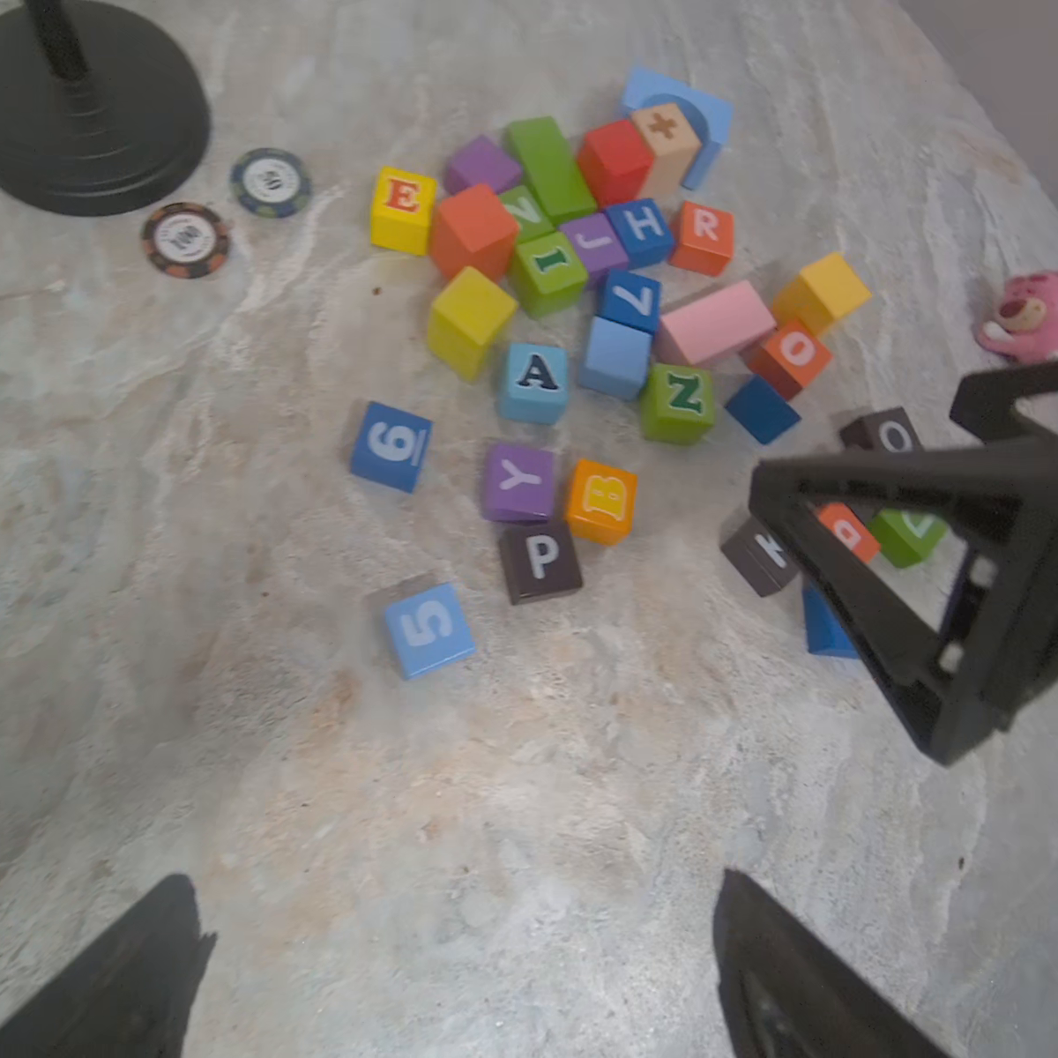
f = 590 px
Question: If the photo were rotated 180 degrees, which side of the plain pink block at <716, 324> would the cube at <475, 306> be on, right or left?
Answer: right

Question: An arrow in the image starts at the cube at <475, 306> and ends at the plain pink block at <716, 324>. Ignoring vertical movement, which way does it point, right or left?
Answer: right

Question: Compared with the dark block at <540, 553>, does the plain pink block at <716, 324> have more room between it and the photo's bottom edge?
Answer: yes

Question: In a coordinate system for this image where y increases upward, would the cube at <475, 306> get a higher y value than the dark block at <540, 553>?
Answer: yes

